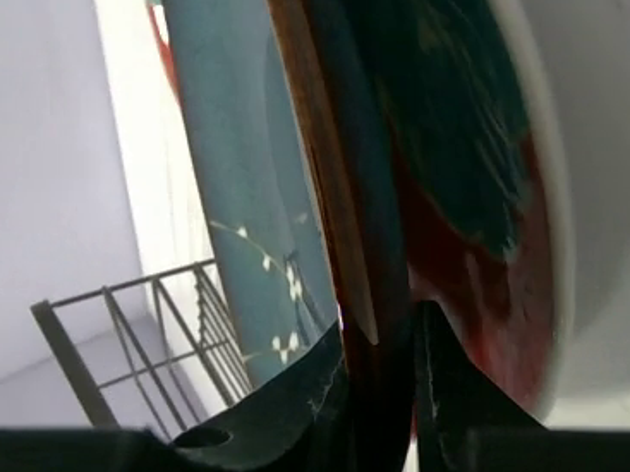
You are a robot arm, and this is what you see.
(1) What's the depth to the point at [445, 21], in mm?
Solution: 128 millimetres
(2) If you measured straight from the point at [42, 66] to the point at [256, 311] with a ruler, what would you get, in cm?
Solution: 34.5 centimetres
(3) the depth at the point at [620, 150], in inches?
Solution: 5.0 inches
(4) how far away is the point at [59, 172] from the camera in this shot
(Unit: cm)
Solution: 65.2 centimetres
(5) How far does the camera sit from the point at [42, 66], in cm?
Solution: 52.3 centimetres
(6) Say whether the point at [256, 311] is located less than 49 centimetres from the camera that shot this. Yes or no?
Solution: yes
